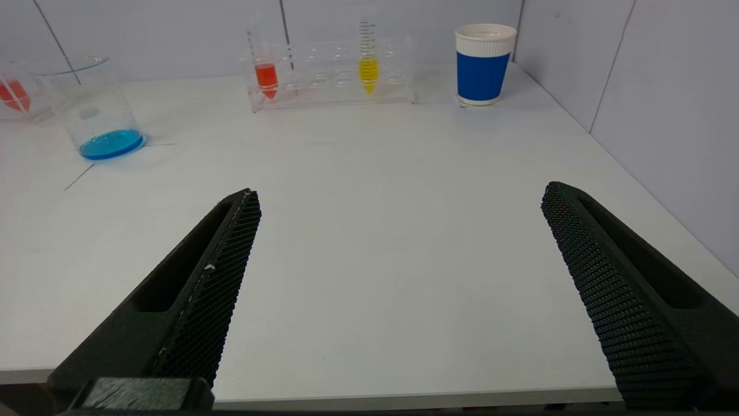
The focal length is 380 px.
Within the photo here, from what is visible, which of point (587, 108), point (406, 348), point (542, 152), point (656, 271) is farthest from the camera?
point (587, 108)

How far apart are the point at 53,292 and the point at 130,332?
0.987 feet

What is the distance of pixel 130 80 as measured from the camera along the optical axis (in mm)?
688

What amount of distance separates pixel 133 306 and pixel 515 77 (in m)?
0.644

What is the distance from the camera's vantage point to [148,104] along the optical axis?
1.937 ft

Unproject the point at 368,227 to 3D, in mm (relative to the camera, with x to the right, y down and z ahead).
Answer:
(-4, 13, 335)

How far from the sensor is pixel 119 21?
62.6 centimetres

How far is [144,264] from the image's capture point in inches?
12.22

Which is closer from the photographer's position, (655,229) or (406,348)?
(406,348)

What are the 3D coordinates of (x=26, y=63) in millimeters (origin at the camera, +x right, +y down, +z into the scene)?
(-618, -266, 667)

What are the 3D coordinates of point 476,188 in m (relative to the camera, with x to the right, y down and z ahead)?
(0.103, -0.024, 0.373)

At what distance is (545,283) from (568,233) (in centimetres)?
18.8

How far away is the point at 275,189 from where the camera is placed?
38.7cm

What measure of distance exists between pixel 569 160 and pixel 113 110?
0.522m

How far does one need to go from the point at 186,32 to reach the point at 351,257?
56.5cm

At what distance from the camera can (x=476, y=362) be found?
23.0cm

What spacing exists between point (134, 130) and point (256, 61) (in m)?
0.187

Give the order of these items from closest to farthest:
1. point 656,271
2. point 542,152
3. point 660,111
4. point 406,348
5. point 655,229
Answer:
1. point 656,271
2. point 406,348
3. point 655,229
4. point 660,111
5. point 542,152

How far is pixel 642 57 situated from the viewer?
35.8 centimetres

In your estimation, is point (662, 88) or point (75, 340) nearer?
point (75, 340)

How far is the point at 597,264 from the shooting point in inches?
3.67

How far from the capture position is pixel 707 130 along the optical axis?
0.958ft

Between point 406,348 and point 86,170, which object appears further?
point 86,170
